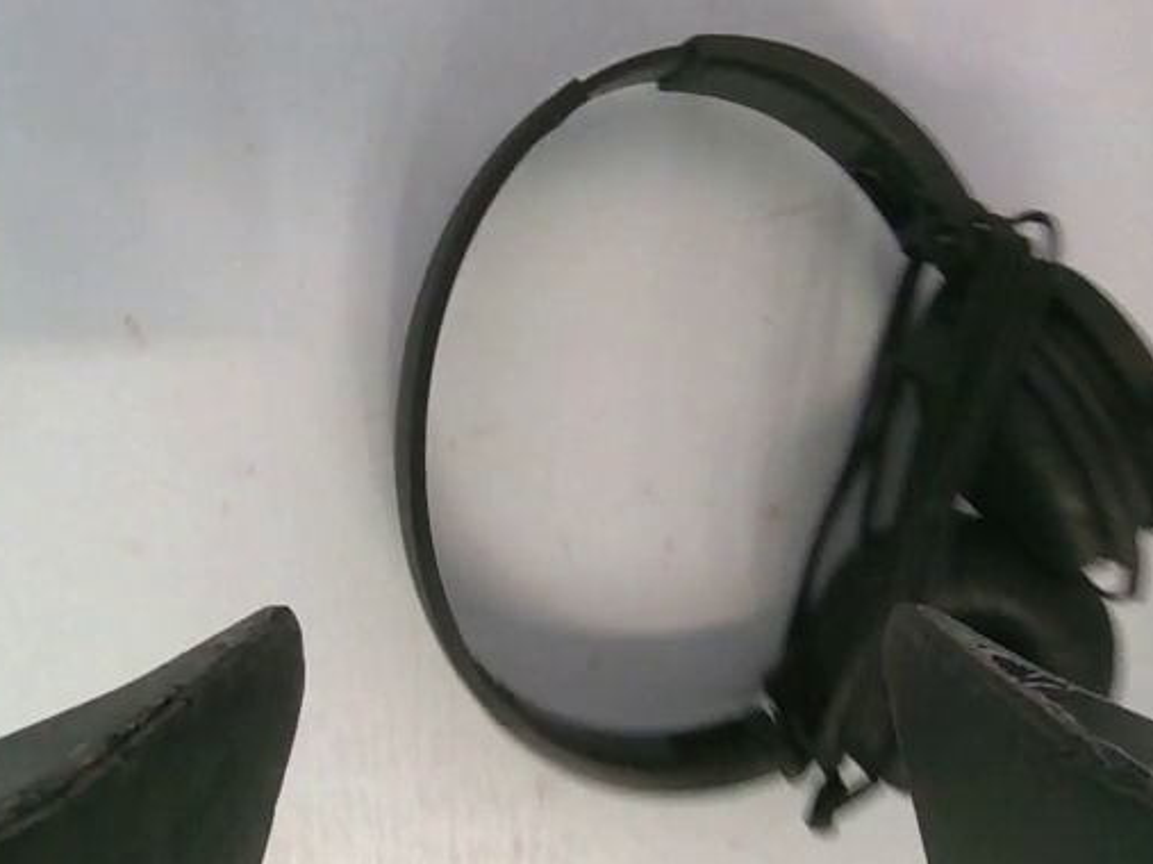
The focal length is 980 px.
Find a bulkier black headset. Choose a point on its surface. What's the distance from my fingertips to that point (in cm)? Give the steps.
Where the fingertips would meet: pixel (595, 625), depth ≈ 14.9 cm
Bulkier black headset: pixel (1024, 444), depth ≈ 19.5 cm
Forward = object depth - fingertip depth = 19.5 - 14.9 = 4.6 cm
Right of the fingertips ≈ 8.5 cm
Down from the fingertips ≈ -3.1 cm
Straight-line distance = sqrt(forward^2 + right^2 + down^2) = sqrt(4.6^2 + 8.5^2 + (-3.1)^2) = 10.1 cm
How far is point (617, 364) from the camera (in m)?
0.22
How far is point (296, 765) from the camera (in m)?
0.21
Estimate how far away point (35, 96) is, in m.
0.17
